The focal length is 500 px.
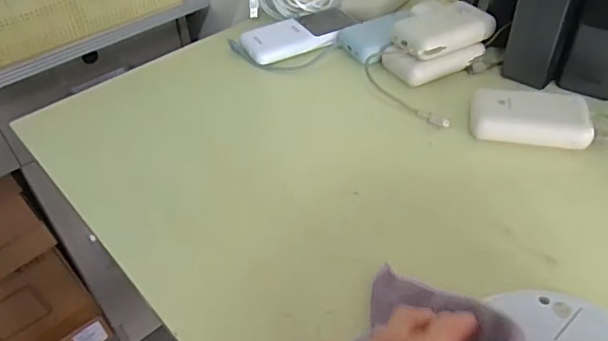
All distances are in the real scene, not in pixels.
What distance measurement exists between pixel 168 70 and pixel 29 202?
0.464 metres

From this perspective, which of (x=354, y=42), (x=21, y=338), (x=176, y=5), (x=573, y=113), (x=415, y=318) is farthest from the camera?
(x=21, y=338)

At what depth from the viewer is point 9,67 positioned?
24.99 inches

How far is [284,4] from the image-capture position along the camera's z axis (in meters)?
0.659

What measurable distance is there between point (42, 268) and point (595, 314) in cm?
99.1

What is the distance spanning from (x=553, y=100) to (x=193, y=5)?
55.1 cm

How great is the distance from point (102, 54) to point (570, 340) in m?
0.713

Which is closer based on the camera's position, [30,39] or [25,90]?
[30,39]

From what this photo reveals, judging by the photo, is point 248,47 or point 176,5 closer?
point 248,47

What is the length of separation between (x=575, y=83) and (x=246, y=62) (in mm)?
360

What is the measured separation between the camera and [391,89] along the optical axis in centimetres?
54.9

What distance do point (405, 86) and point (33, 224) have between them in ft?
2.372

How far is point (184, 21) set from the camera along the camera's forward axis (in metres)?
0.815

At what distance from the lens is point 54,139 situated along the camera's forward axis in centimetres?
52.9

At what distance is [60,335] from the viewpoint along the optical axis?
1.107 meters

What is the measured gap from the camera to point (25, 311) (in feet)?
3.392

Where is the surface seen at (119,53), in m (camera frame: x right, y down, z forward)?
(-0.288, -0.183, 0.780)

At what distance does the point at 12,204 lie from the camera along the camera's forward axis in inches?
33.48

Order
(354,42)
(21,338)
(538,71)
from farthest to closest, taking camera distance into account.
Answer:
1. (21,338)
2. (354,42)
3. (538,71)

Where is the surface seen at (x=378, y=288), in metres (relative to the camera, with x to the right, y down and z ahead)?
(0.052, 0.081, 0.345)

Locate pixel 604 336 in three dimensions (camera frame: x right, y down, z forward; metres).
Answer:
(0.171, 0.095, 0.285)

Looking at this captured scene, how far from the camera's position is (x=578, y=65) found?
0.505m

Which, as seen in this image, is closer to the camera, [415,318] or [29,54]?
[415,318]
